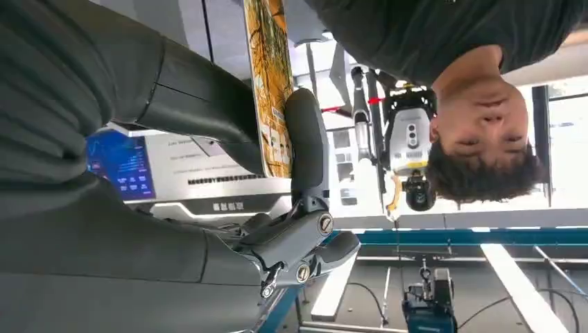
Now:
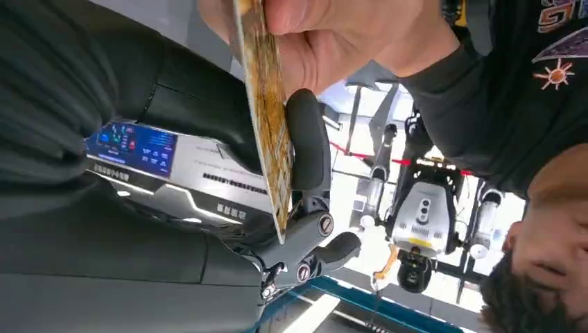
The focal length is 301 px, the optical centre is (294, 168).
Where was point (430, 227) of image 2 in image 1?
[422, 148]
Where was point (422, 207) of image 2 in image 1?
[410, 133]
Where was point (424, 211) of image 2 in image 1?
[412, 135]
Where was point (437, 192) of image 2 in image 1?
[418, 114]
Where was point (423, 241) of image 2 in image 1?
[419, 162]
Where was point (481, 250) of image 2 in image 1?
hidden
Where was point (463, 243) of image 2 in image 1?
hidden
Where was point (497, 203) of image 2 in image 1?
hidden
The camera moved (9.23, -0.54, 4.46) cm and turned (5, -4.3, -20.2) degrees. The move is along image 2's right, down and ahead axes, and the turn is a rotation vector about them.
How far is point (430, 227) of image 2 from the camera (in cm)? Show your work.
Match in image 1: (422, 148)
Lens distortion: small
Without the rotation = (422, 148) rotated by (-5, 4.3, 20.2) degrees = (444, 225)
Disparity in x = 444 − 430 = 14 px
Pixels from centre = 444 − 294 = 150 px
Depth = (focal length × move right − pixels from centre × move ahead) / disparity = (301 × 9.23 − 150 × 4.46) / 14 = (2778.23 − 669) / 14 = 2109.23 / 14 = 150.7 cm
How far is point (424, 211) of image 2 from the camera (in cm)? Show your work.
Match in image 1: (412, 135)
Lens distortion: small
Without the rotation = (412, 135) rotated by (-5, 4.3, 20.2) degrees = (438, 208)
Disparity in x = 438 − 424 = 14 px
Pixels from centre = 438 − 294 = 144 px
Depth = (focal length × move right − pixels from centre × move ahead) / disparity = (301 × 9.23 − 144 × 4.46) / 14 = (2778.23 − 642.24) / 14 = 2135.99 / 14 = 152.6 cm
